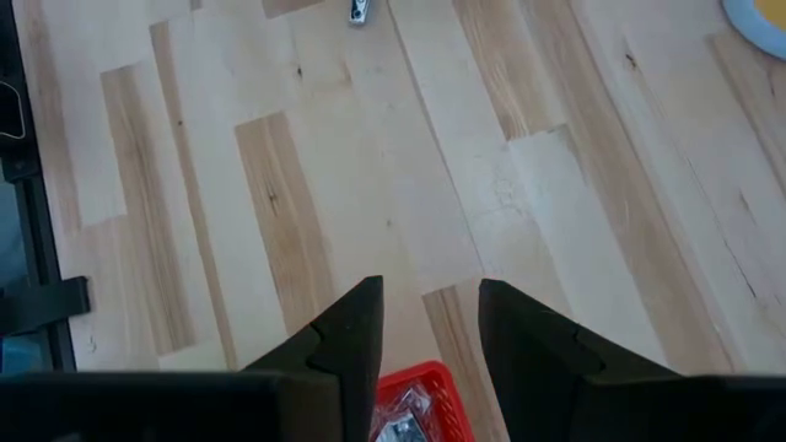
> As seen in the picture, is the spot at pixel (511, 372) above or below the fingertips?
Below.
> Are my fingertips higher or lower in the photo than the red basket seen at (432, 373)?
Higher.
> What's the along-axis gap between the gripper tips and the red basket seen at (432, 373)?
6.9 centimetres.
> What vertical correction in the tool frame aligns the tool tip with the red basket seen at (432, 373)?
9.0 centimetres down.
